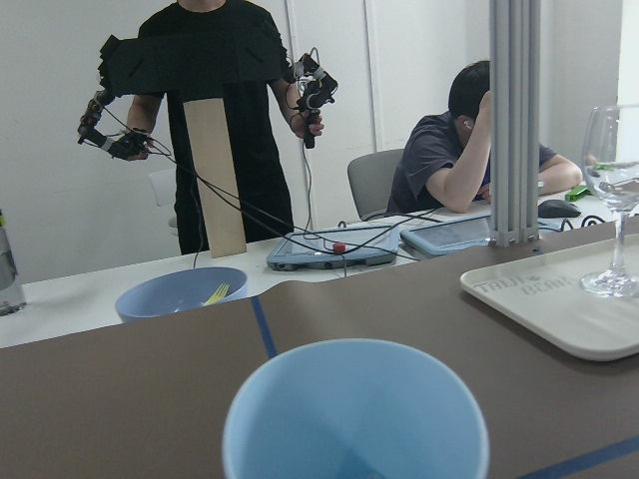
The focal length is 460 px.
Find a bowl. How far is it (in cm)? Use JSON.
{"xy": [185, 289], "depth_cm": 78.5}
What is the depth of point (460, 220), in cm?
113.9
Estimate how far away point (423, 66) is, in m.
2.603
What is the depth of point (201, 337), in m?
0.526
